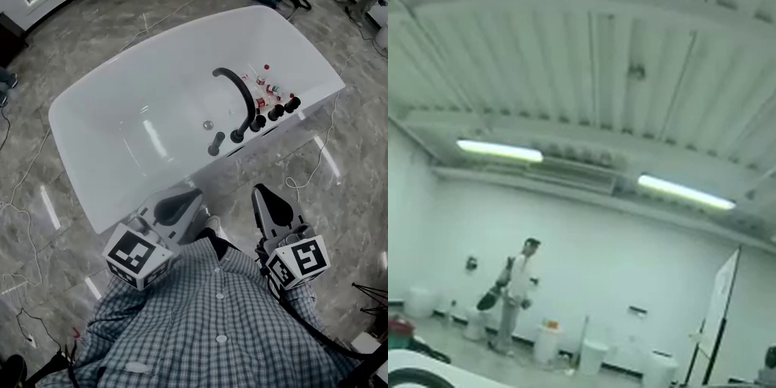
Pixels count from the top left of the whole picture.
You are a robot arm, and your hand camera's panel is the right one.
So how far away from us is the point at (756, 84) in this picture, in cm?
Approximately 216.7 centimeters.
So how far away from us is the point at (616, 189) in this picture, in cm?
Approximately 480.9 centimeters.
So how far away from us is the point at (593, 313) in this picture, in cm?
Approximately 420.0 centimeters.
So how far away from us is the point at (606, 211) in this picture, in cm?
Approximately 474.1 centimeters.
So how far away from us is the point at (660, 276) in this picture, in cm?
Approximately 436.3 centimeters.
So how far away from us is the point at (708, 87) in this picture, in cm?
Approximately 241.0 centimeters.
